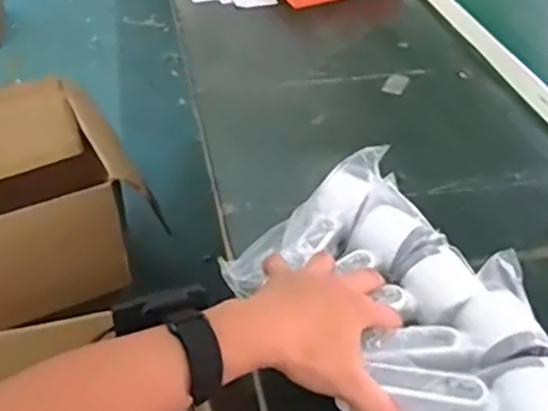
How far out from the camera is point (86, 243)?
1.172 metres

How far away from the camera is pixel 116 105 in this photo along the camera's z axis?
7.035ft

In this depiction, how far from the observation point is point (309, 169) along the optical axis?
2.386 feet

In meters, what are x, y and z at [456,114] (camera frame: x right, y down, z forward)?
(0.217, -0.112, 0.806)

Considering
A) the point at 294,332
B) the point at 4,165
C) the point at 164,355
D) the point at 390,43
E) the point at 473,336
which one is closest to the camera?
the point at 164,355

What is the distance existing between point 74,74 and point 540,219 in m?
1.908

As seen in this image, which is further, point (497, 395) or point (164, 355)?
point (497, 395)

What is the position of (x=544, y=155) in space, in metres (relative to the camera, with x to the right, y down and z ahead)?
(0.294, -0.057, 0.749)

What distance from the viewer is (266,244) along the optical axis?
0.624 meters

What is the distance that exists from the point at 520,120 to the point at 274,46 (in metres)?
0.339

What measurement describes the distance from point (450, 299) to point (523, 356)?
67 millimetres

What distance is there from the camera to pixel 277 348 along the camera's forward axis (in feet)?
1.494

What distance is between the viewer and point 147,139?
79.76 inches

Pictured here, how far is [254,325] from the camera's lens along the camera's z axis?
462 millimetres

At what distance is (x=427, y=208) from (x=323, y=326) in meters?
0.260

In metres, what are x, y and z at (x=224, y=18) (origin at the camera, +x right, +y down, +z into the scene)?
(-0.078, -0.292, 1.000)

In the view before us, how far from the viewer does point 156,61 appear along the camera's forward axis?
2.309 meters

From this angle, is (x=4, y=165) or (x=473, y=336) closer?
(x=473, y=336)

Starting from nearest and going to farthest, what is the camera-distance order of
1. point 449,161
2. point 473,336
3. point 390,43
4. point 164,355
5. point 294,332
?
point 164,355 < point 294,332 < point 473,336 < point 449,161 < point 390,43

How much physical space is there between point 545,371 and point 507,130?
369 mm

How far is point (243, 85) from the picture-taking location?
84.3cm

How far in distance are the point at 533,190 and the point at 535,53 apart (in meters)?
1.419

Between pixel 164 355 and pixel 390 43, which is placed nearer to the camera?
pixel 164 355
